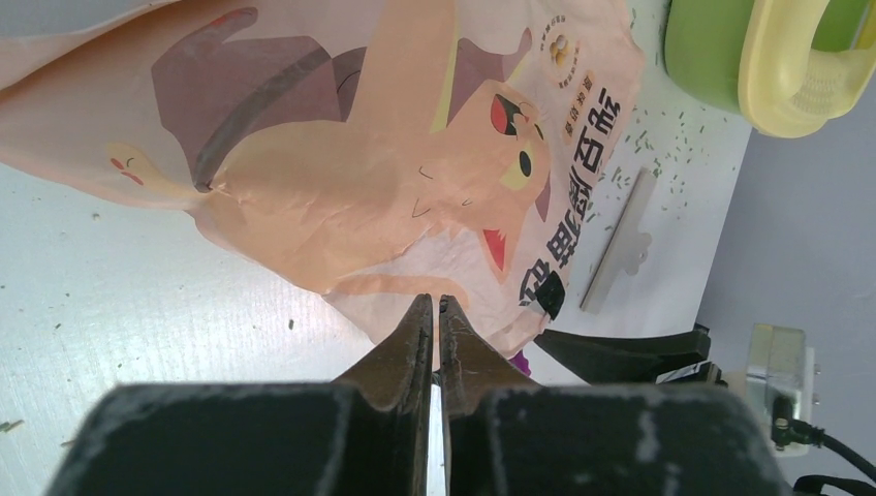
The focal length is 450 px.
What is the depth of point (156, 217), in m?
0.18
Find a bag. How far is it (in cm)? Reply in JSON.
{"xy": [375, 136], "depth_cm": 17.5}
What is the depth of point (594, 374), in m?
0.34
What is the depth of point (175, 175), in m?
0.15
